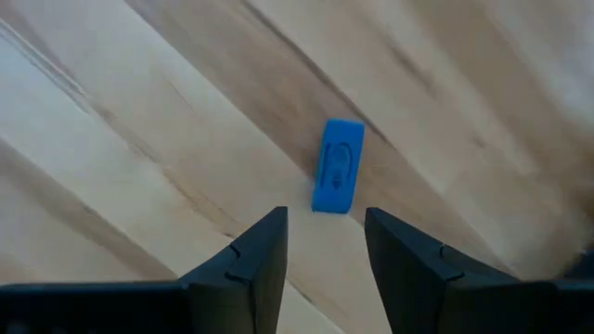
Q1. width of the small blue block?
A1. Roughly 20 mm.

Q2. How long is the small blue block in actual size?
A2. That's around 48 mm.

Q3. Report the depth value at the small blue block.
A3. Close to 154 mm.

